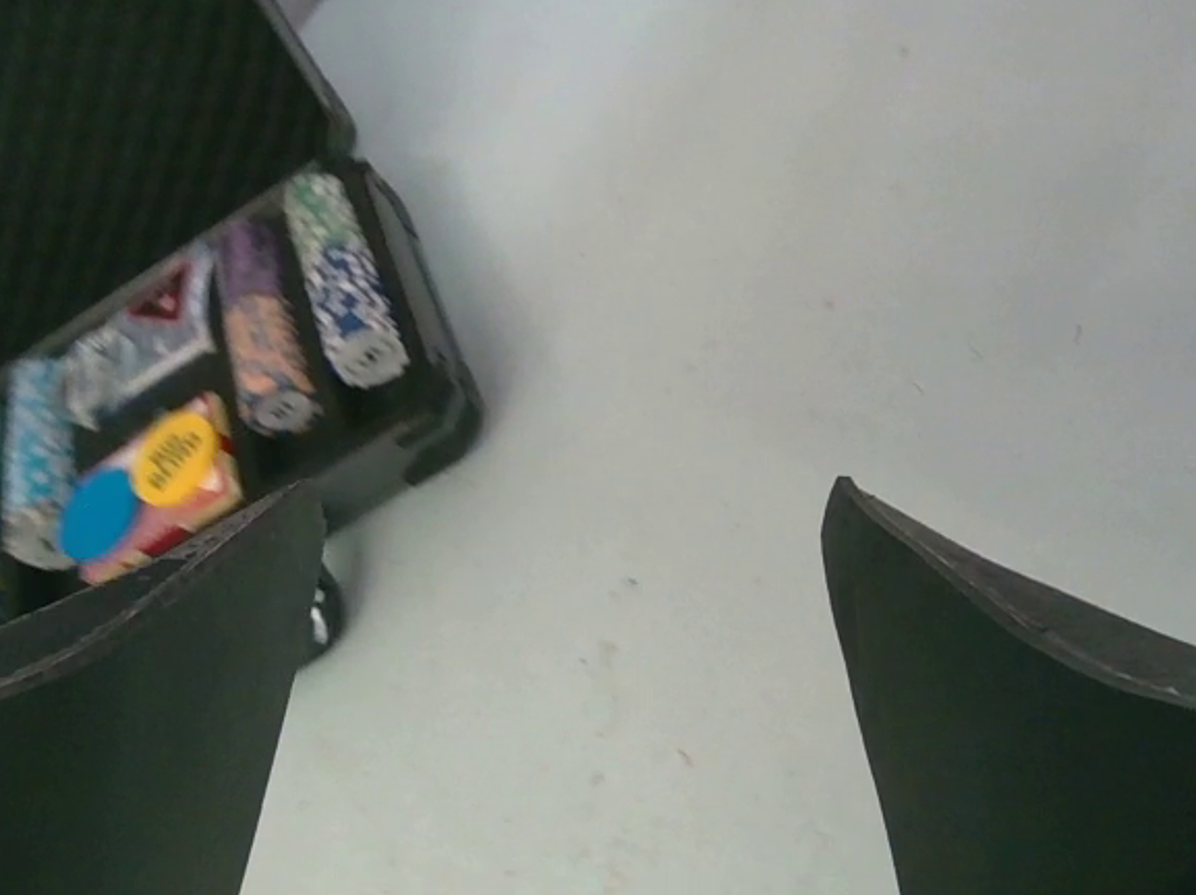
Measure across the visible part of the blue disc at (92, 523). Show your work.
Real size ≈ 4.9 cm
Edges: (70, 557), (127, 472)
Apparent size = sqrt((127 - 70)^2 + (557 - 472)^2) = 102 px
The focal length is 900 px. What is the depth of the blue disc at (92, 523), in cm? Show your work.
Depth = focal length * real size / apparent size = 900 * 4.9 / 102 = 43.2 cm
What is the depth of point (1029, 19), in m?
0.453
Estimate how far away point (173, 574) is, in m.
0.102
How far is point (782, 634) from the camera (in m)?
0.356
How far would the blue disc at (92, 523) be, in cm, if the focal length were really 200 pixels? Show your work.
Depth = focal length * real size / apparent size = 200 * 4.9 / 102 = 9.6 cm
